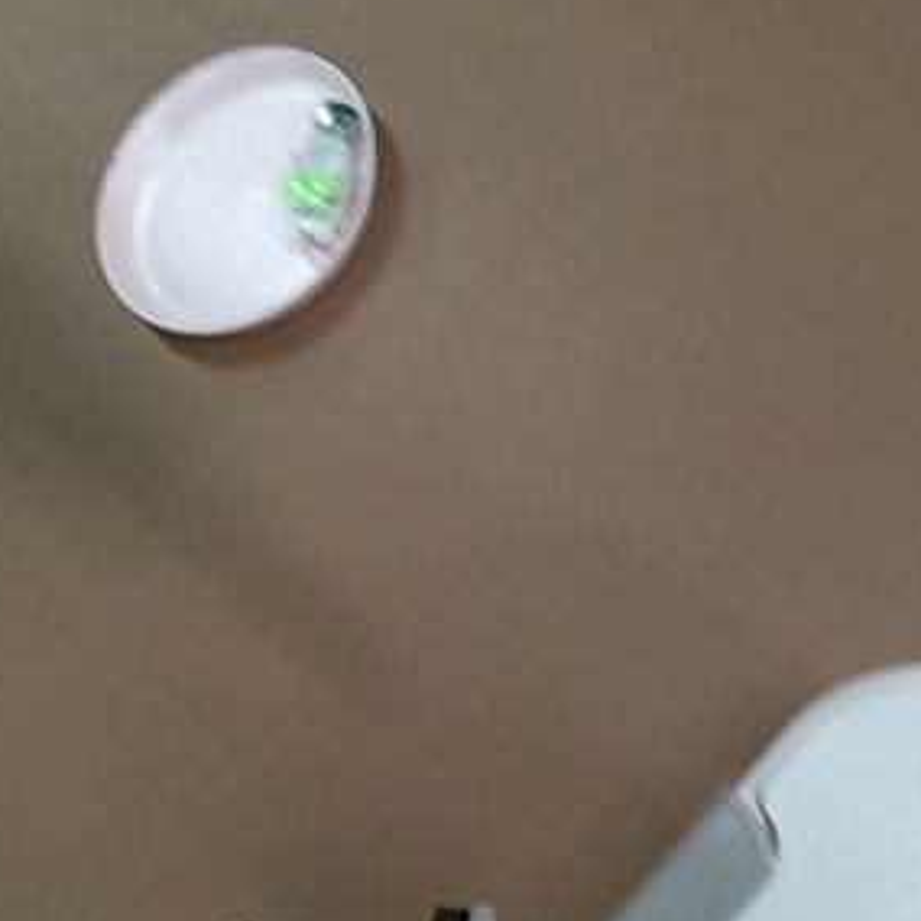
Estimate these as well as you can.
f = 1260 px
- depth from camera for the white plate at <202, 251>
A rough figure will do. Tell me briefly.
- 745 mm.
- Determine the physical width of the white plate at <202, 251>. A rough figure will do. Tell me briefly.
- I'd say 185 mm.
